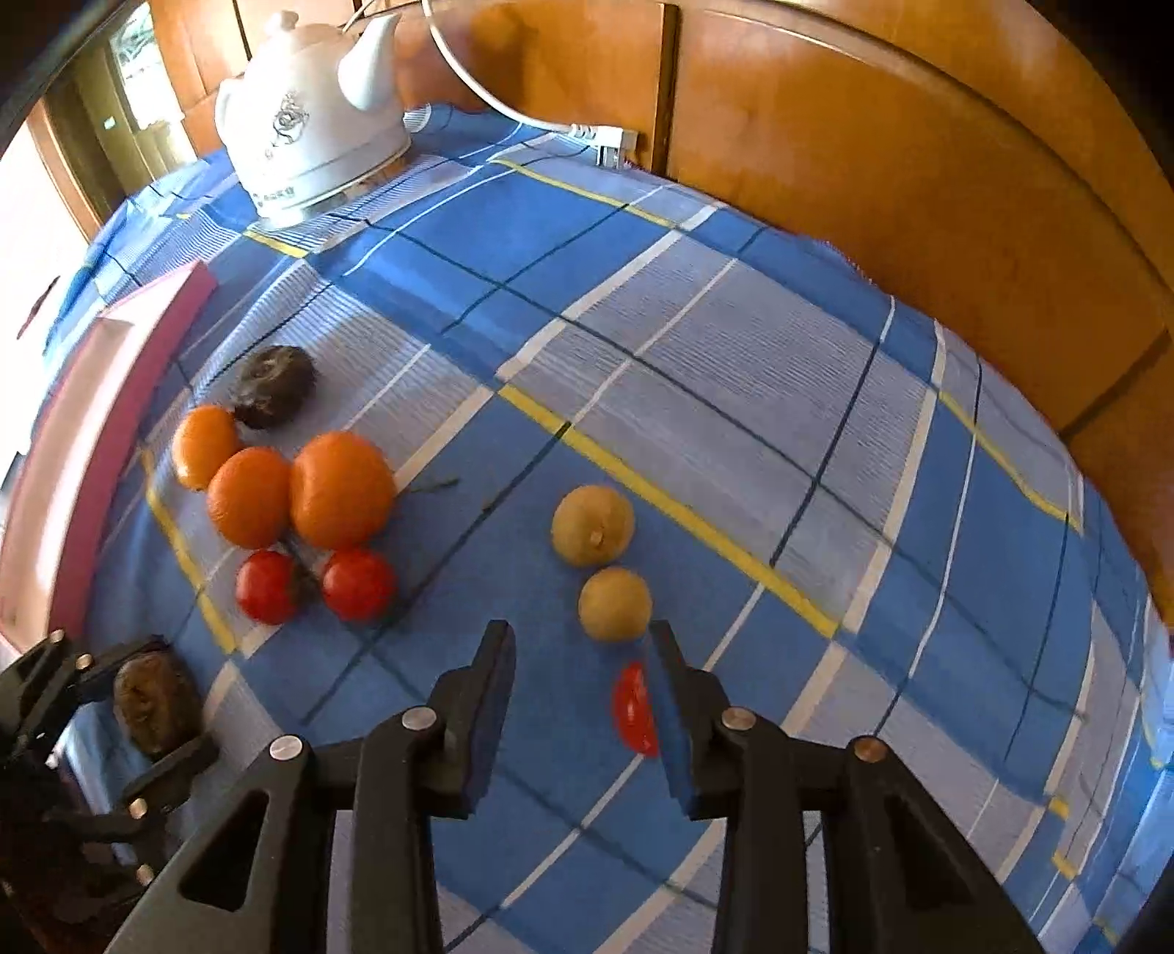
Operator: If we keep only the pixel columns to the left of the dark brown fruit at pixel x=275, y=385's center, is the small yellow-brown round fruit at pixel x=613, y=601's center kept?
A: yes
B: no
Robot: B
Operator: To widen the gap between the small yellow-brown round fruit at pixel x=613, y=601 and the dark brown fruit at pixel x=275, y=385 by moving only the small yellow-brown round fruit at pixel x=613, y=601, should it be shoved left or right in the image?
A: right
B: left
Robot: A
Operator: In image coordinates where y increases downward, which object has the bigger y value: the small yellow-brown round fruit at pixel x=613, y=601 or the dark brown fruit at pixel x=275, y=385?
A: the dark brown fruit
B: the small yellow-brown round fruit
Robot: B
